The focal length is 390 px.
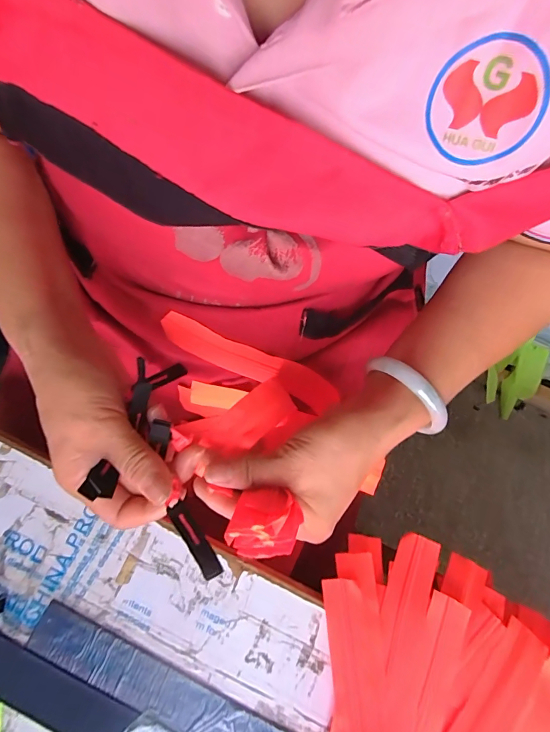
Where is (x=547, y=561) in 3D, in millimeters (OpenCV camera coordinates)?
(720, 518, 1034)

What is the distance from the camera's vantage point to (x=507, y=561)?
1021 millimetres

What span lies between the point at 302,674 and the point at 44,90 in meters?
0.410

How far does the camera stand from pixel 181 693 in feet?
0.991

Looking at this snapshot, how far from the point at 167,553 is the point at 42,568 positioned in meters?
0.103

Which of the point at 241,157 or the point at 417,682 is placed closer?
the point at 241,157

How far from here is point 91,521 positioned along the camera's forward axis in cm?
33.4

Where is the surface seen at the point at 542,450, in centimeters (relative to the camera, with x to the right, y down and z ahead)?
(75.3, 23.8, 110.0)

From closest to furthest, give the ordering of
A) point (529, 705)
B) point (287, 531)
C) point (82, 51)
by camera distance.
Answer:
1. point (82, 51)
2. point (287, 531)
3. point (529, 705)

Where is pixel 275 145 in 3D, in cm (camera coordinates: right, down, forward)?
(0.0, -10.4, 18.3)

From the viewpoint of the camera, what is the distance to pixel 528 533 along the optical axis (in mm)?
1047

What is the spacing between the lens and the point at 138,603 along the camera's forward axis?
31.8 cm

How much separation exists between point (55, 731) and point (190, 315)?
335mm

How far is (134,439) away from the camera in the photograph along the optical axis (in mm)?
236

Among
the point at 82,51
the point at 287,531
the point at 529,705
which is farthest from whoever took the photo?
the point at 529,705

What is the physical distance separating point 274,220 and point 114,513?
0.655 ft

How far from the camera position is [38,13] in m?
0.149

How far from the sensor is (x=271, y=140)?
0.596 ft

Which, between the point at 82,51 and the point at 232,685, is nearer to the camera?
the point at 82,51

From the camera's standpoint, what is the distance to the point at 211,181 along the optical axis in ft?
0.618

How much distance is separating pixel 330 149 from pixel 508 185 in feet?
0.324

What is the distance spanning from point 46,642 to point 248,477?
0.228 metres

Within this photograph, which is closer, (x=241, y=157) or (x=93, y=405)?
(x=241, y=157)
